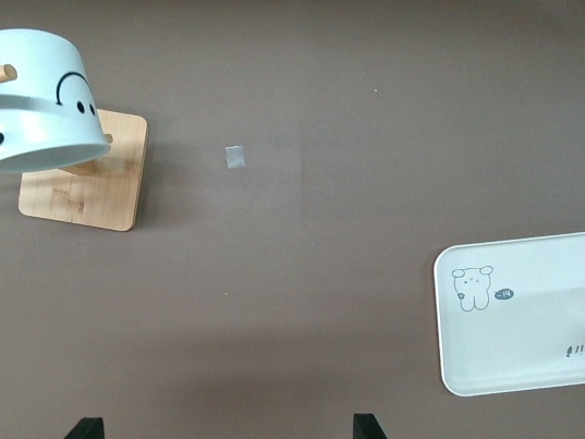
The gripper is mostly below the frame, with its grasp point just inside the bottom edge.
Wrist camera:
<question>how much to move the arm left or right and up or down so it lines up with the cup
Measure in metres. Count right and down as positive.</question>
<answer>-0.148, -0.153</answer>
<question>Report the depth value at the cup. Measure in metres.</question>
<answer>0.301</answer>
